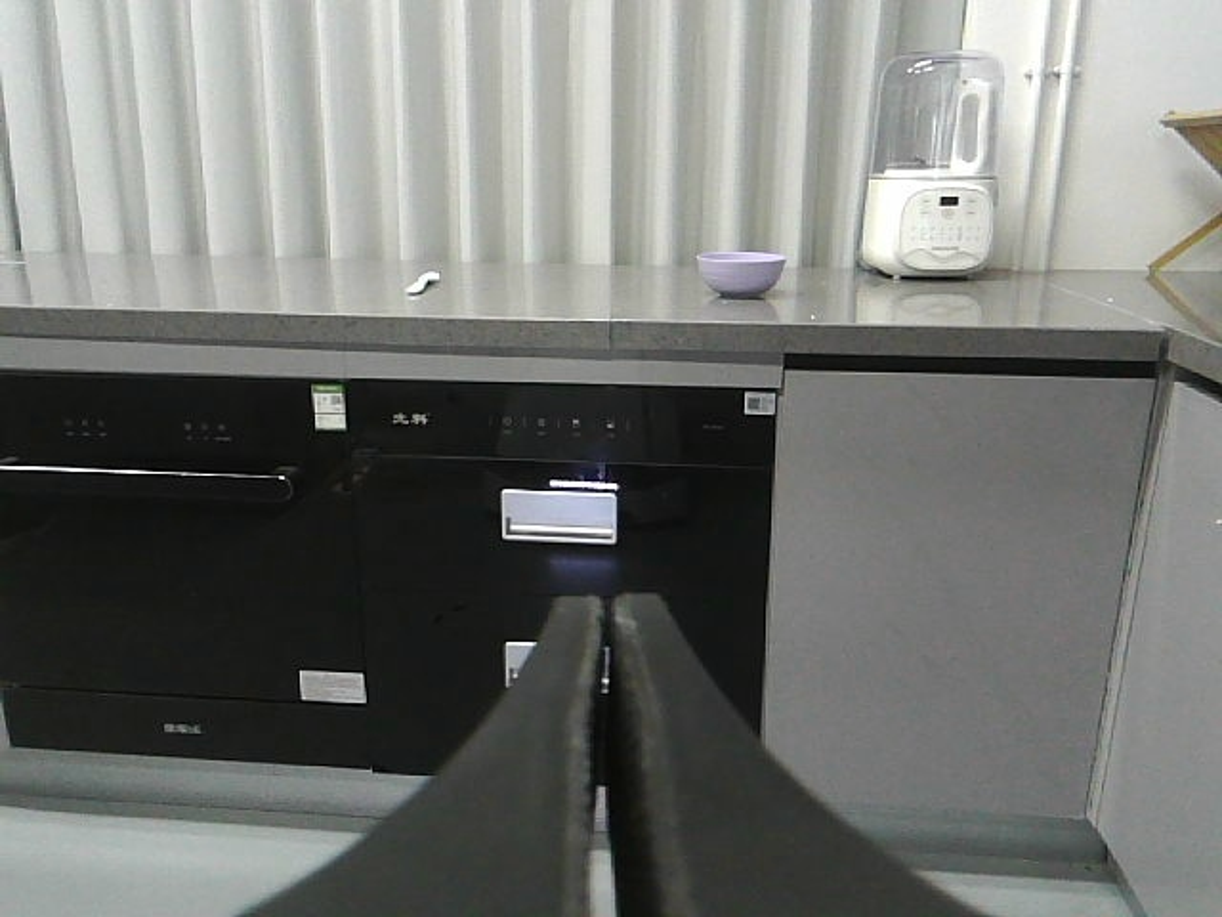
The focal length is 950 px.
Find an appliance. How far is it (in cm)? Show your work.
Position in the image: (930, 191)
Opposite edges: (925, 274), (940, 53)
Size in the image = √((940 − 925)² + (274 − 53)²) = 222 px
True size ≈ 36.2 cm
Distance = focal length × true size / size in the image = 950 × 36.2 / 222 = 154.9 cm
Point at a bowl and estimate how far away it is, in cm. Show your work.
Position in the image: (732, 272)
Opposite edges: (701, 275), (779, 275)
Size in the image = 779 − 701 = 78 px
True size ≈ 11.4 cm
Distance = focal length × true size / size in the image = 950 × 11.4 / 78 = 138.8 cm
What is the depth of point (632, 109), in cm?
178.1
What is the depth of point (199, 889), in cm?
140.3
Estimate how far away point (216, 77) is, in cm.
184.8
